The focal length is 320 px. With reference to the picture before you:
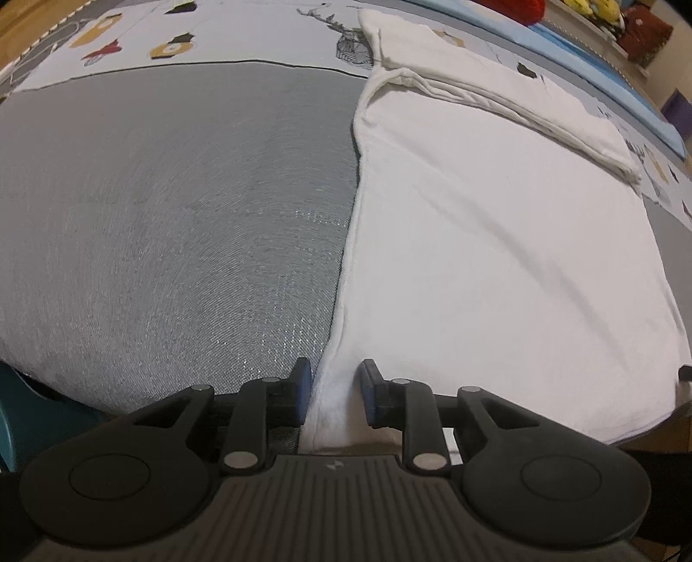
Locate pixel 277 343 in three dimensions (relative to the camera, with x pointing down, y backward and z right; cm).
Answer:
(3.0, -17.7, -3.4)

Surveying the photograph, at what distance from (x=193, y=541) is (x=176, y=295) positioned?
165mm

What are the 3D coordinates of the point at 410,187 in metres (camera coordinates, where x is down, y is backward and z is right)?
(-0.078, -0.232, 0.055)

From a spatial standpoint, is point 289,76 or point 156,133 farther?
point 289,76

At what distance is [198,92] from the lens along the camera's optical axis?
25.1 cm

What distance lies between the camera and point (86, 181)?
0.651 ft

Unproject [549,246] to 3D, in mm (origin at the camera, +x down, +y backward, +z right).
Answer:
(-38, -236, 185)

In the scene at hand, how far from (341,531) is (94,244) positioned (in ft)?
0.77

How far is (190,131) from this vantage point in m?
0.23

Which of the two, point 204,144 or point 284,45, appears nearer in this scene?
point 204,144

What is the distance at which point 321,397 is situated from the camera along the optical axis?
156 mm

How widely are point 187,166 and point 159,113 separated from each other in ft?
0.29

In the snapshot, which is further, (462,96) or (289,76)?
(462,96)

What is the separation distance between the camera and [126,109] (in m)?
0.23

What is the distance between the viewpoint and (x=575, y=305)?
0.714 feet

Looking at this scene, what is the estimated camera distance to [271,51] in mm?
295

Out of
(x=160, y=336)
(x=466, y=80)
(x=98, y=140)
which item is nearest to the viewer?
(x=160, y=336)

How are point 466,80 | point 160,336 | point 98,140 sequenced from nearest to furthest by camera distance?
1. point 160,336
2. point 98,140
3. point 466,80

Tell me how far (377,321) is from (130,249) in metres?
0.17

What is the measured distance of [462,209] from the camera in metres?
0.23

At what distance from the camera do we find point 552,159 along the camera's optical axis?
293 millimetres

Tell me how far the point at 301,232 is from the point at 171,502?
18.0 centimetres

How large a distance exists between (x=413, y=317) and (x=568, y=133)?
1.222 feet
